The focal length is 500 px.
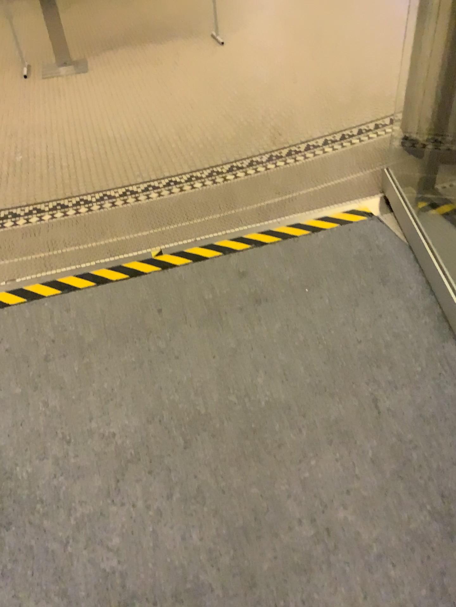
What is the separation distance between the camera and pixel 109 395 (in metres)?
1.69

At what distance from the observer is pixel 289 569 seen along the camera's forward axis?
1.23 metres

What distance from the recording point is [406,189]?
8.44 ft

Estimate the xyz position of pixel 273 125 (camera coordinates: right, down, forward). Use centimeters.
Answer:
(31, -115, 336)

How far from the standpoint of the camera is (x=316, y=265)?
214 centimetres

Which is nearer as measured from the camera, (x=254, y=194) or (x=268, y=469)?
(x=268, y=469)

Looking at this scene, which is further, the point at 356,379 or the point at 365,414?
the point at 356,379

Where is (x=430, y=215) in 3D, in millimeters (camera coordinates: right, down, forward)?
(928, -372, 2299)

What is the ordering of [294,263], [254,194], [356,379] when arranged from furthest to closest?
[254,194]
[294,263]
[356,379]

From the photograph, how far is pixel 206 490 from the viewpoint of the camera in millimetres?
1401

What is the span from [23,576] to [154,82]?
3904mm

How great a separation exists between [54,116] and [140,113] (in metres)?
0.67

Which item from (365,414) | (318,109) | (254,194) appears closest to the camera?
(365,414)

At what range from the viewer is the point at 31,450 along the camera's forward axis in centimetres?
156

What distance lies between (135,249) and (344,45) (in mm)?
3431

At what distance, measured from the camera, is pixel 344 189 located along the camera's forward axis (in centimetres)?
262

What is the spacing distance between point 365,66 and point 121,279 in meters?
3.13

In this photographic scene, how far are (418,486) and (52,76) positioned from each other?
466 cm

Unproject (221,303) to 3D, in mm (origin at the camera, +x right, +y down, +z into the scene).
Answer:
(-24, 26, 2010)

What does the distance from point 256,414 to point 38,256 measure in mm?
1378

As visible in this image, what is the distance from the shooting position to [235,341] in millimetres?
1842

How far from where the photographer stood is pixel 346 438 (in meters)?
1.49

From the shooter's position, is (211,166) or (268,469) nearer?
(268,469)
